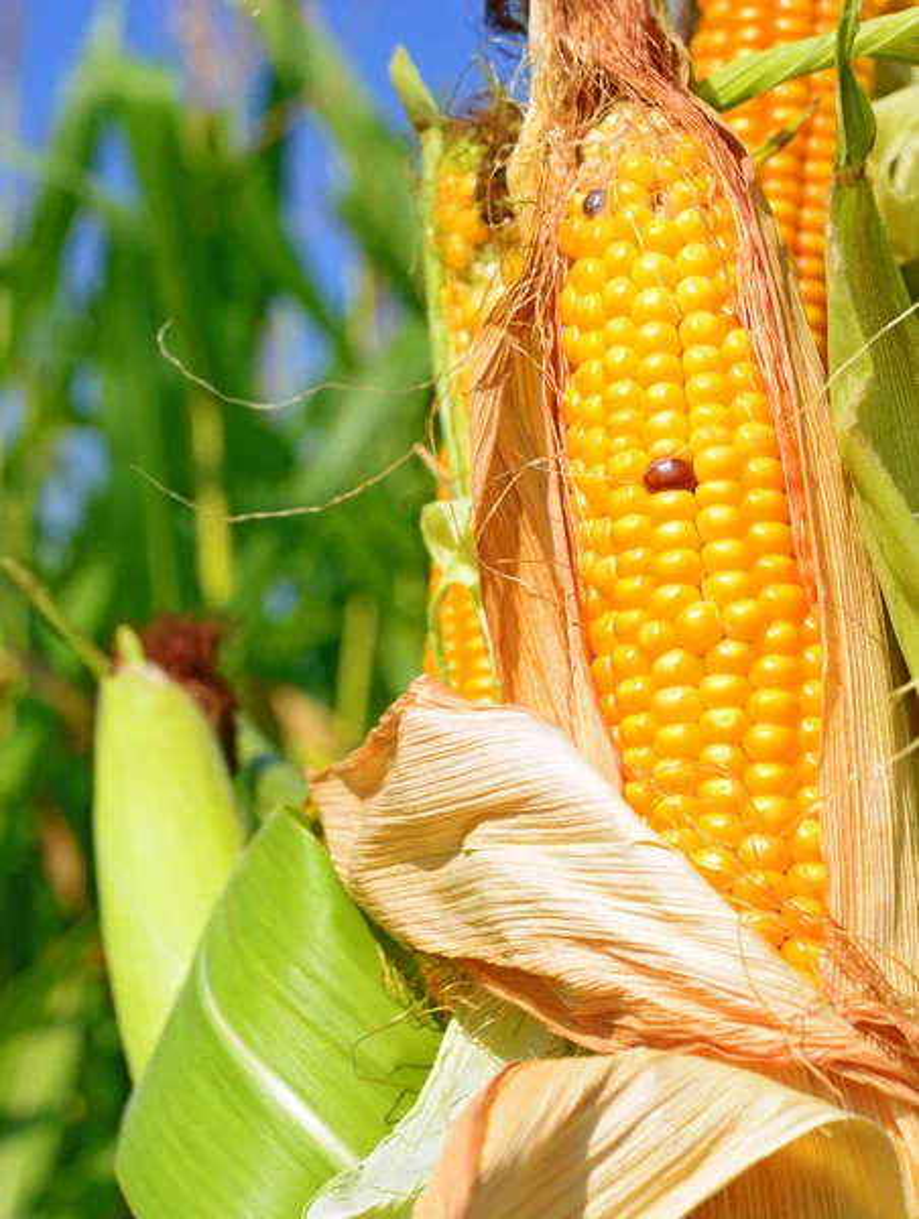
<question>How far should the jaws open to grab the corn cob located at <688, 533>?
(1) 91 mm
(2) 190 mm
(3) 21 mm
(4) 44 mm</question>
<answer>4</answer>
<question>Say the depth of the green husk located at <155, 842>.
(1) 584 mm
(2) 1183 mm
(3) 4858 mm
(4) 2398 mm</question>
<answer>1</answer>
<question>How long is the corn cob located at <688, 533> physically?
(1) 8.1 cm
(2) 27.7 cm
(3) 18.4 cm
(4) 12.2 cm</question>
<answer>3</answer>
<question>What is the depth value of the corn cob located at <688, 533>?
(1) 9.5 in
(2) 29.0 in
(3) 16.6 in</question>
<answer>3</answer>
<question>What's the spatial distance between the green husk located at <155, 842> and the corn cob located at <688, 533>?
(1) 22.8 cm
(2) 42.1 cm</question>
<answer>1</answer>
